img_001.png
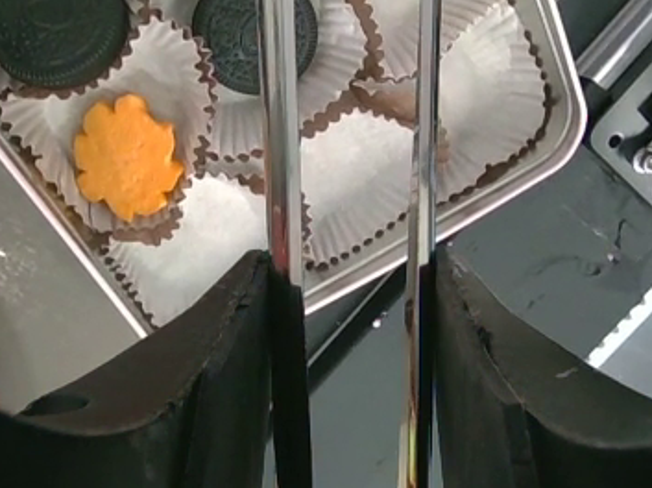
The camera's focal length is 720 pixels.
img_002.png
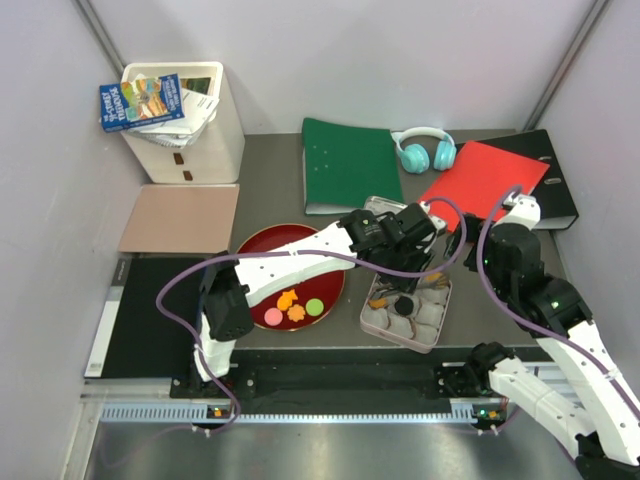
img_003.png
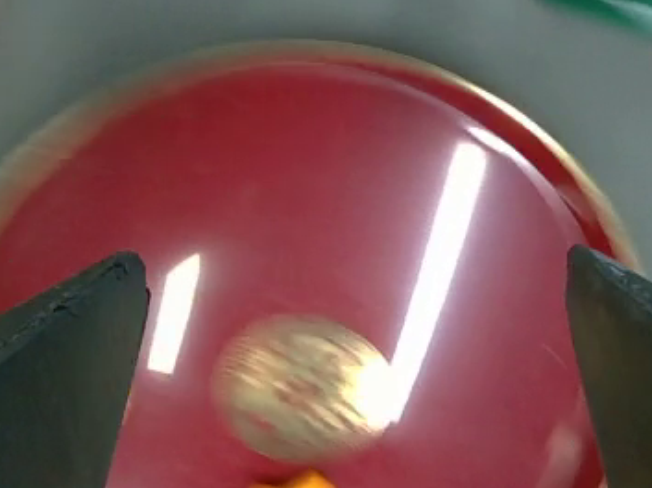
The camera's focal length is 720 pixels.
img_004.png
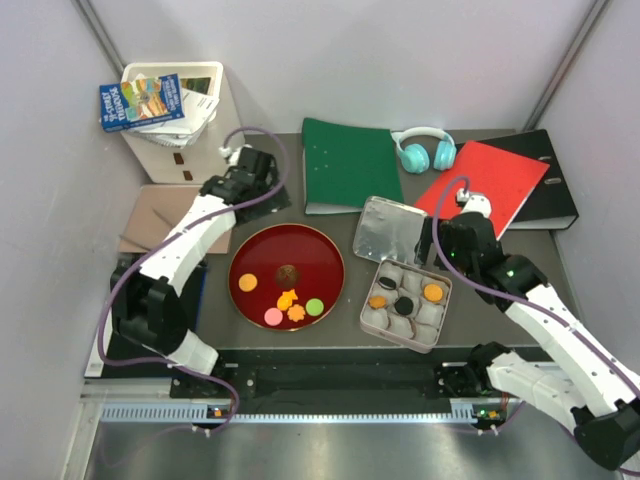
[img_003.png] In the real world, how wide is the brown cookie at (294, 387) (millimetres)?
Roughly 77 mm
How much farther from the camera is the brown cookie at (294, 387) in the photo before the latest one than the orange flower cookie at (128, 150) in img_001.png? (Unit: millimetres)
59 mm
